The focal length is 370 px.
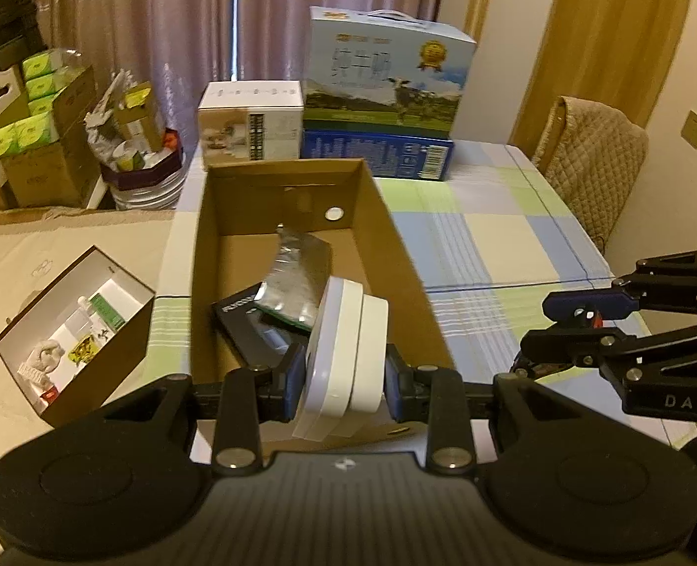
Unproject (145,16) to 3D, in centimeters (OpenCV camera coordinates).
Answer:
(-86.2, -111.1, 107.9)

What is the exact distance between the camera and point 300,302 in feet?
1.287

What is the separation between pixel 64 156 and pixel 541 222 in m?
1.261

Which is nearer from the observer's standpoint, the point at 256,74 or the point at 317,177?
the point at 317,177

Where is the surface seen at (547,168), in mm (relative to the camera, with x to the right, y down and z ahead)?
(536, -299, 854)

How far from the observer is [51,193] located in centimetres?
87.0

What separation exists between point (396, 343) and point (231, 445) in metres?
0.356

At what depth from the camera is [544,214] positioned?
0.680 metres

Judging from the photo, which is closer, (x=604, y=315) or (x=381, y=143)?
(x=604, y=315)

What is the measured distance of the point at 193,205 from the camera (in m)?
0.564

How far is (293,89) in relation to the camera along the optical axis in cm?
60.1

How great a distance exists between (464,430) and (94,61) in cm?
190.3

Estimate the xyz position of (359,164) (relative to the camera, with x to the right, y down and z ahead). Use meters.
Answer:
(0.015, -0.158, 0.478)

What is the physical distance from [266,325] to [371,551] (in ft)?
1.174

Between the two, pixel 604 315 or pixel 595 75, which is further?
pixel 595 75

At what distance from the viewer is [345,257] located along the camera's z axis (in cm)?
53.3

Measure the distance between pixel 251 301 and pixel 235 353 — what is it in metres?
0.061

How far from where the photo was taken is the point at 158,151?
1022mm

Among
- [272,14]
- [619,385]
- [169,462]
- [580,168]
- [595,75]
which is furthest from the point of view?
[272,14]

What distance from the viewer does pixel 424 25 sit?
49.1cm

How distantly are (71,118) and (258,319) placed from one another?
3.342 feet

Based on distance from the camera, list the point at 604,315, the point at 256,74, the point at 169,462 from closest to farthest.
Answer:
the point at 169,462 < the point at 604,315 < the point at 256,74

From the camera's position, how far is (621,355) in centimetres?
11.7
